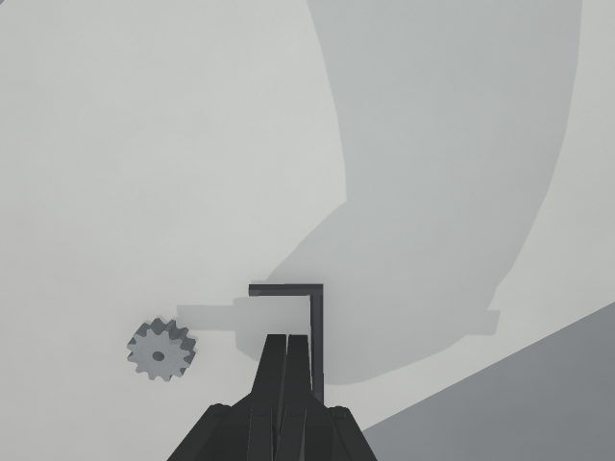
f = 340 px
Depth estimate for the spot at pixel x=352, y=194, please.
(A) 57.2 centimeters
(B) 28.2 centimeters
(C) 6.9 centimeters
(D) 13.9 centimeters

D

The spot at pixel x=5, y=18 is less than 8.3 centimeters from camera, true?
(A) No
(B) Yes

A

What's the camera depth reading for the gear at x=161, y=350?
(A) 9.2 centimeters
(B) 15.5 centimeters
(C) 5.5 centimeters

B

